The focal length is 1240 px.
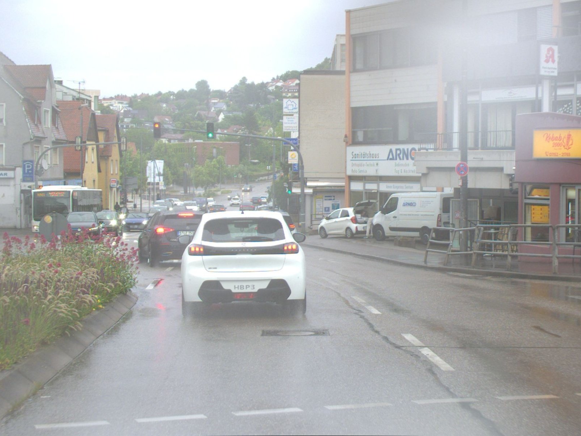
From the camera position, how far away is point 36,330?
1107cm

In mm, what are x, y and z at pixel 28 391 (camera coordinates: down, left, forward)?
(1391, 2113, 10057)

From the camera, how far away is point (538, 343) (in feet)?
46.2

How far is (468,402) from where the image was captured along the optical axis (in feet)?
32.2

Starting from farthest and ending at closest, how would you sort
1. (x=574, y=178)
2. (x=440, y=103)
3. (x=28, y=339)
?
(x=440, y=103) → (x=574, y=178) → (x=28, y=339)

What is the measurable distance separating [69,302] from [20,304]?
877 millimetres

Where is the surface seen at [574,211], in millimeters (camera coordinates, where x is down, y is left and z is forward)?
(-151, -6784, 29641)

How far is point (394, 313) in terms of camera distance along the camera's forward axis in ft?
59.9

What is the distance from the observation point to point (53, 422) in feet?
30.0

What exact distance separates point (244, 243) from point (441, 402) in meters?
6.42

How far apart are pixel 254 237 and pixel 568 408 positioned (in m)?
6.98

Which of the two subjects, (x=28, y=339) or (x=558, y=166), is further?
(x=558, y=166)

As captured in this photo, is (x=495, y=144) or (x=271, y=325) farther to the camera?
(x=495, y=144)

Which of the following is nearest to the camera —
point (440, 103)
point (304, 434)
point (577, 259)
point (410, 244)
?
point (304, 434)

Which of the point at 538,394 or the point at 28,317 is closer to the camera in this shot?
the point at 538,394

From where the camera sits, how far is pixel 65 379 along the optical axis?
11014 mm

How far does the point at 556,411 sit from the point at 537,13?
4824 cm

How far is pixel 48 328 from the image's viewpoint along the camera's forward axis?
12387 mm

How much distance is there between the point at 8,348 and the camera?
10873 mm

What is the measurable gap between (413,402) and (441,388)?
752 millimetres

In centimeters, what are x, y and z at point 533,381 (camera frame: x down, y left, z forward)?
(144, -215, 1099)

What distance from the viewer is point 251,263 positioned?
52.3ft

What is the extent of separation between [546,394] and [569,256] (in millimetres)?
15552
